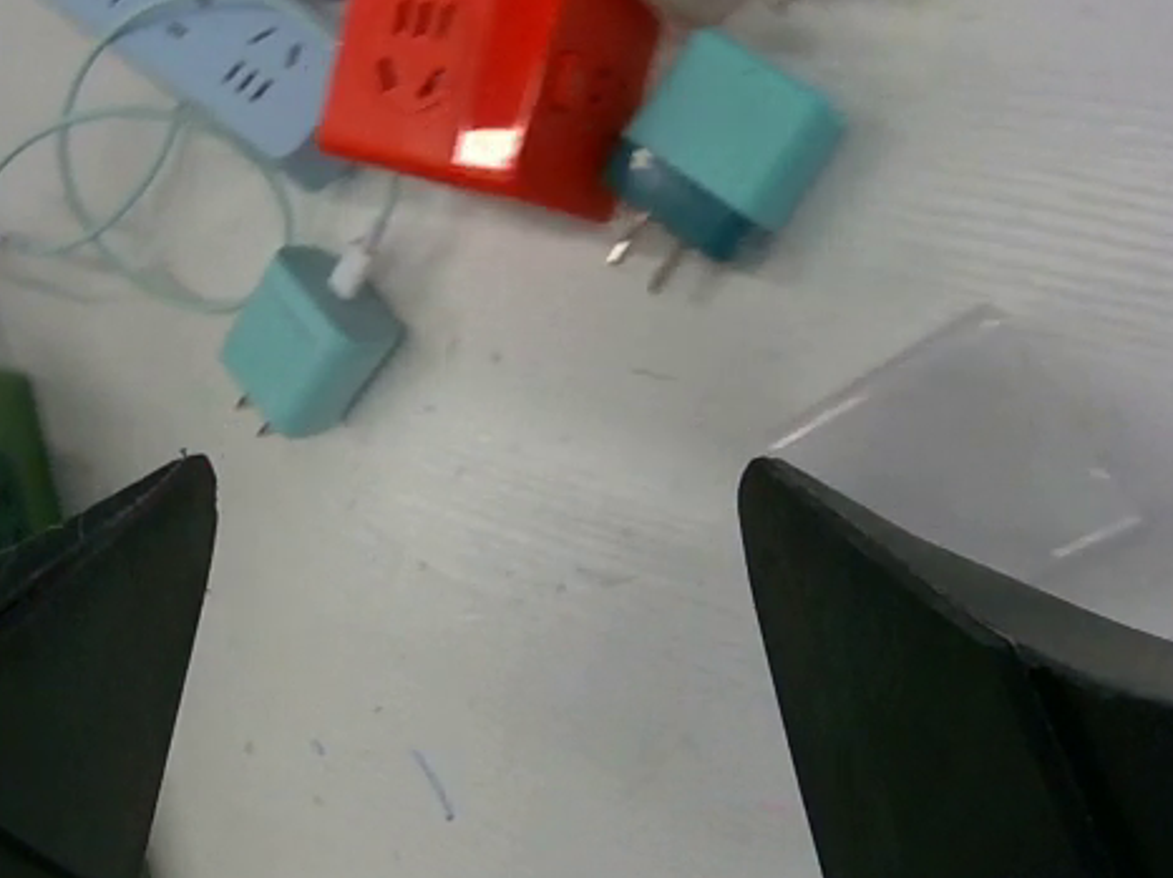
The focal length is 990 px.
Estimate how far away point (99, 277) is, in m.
0.375
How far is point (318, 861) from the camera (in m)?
0.326
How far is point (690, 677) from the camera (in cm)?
26.4
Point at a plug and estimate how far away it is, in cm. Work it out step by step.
Position in the image: (713, 164)
Endpoints: (631, 121), (781, 223)
Size in the image = √((781 - 631)² + (223 - 121)²) = 181 px
Physical size ≈ 4.3 cm
Distance = focal length · physical size / size in the image = 990 · 4.3 / 181 = 23.5 cm
